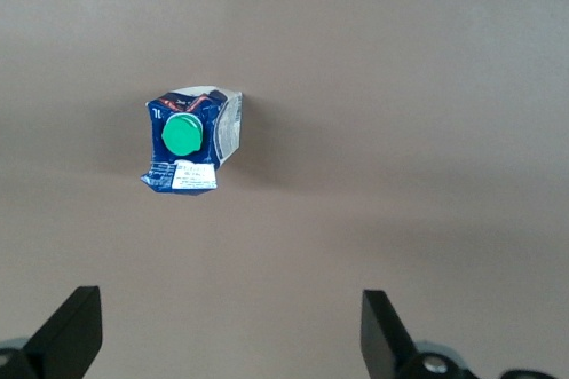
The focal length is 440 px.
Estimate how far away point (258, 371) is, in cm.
61.3
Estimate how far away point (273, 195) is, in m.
0.57
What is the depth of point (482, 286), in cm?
58.1
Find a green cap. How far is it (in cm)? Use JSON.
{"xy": [182, 134], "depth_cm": 35.4}
